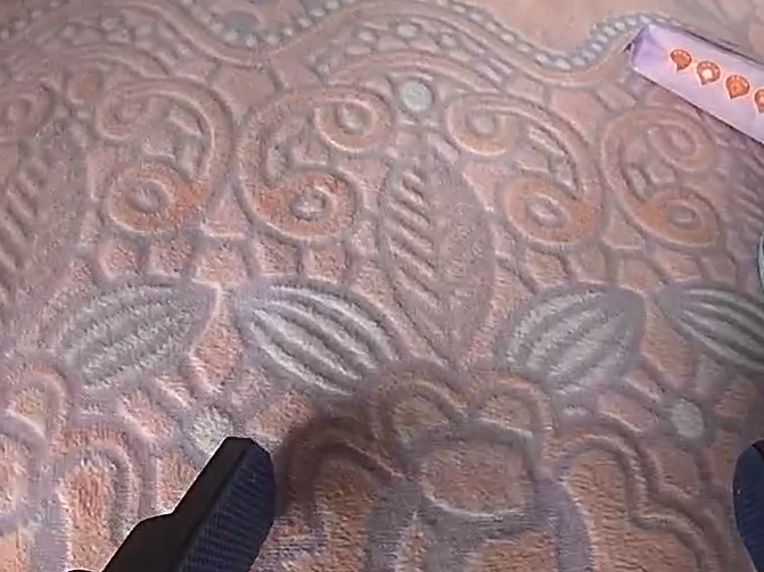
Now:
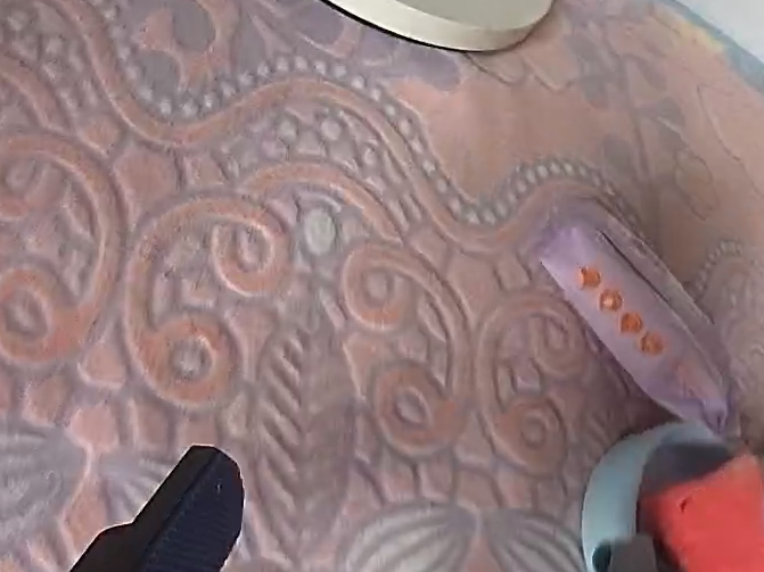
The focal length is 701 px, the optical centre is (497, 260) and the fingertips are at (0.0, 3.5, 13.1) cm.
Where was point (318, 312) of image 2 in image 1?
[430, 151]
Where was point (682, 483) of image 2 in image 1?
out of view
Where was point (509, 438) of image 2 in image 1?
[657, 225]
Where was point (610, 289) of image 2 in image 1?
[705, 62]
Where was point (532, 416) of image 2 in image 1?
[676, 205]
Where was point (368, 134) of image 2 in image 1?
[443, 27]
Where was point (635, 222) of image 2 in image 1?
[727, 44]
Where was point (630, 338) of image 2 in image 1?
[742, 101]
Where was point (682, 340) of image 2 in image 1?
out of view
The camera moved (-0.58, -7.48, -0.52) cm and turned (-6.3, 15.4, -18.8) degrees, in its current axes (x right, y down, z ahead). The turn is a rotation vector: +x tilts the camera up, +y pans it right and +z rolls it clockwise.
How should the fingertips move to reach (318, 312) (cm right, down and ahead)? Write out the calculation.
In image 1: (430, 151)
Lens distortion: small
Corrected for the turn = (430, 151) rotated by (6.3, -15.4, 18.8) degrees = (286, 13)
Parallax in y = 13 - 312 = -299 px
Pixels from centre = 13 - 260 = -247 px
Depth = (focal length * move down - pixels from centre * move ahead) / parallax = (701 * (-7.48) - (-247) * (-0.52)) / (-299) = (-5243.48 - 128.44) / (-299) = -5371.92 / (-299) = 18.0 cm
Right of the camera = (x - centre x) * depth / focal length = (318 - 497) * 18.0 / 701 = -4.6 cm
Down from the camera = (y - centre y) * depth / focal length = (312 - 260) * 18.0 / 701 = 1.3 cm
From the fingertips = (right, down, depth) - fingertips = (-4.6, 1.3, 18.0) - (0.0, 3.5, 13.1) = (-4.6, -2.2, 4.9) cm
If I closed now, would that point be between the fingertips? no
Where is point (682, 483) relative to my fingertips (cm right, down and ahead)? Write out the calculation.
In image 1: out of view, so can't triangulate
Estimated depth ≈ 19.7 cm
Right of the camera ≈ 5.5 cm
Down from the camera ≈ 6.7 cm
From the fingertips = (right, down, depth) - fingertips = (5.5, 6.7, 19.7) - (0.0, 3.5, 13.1) = (5.5, 3.2, 6.6) cm
If I closed now, would that point be between the fingertips? no
